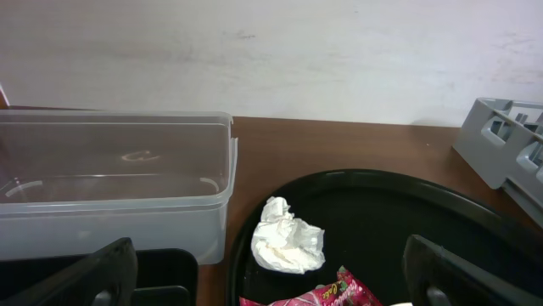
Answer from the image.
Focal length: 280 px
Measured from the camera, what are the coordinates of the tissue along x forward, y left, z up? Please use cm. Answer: (28.8, -1.3, -8.9)
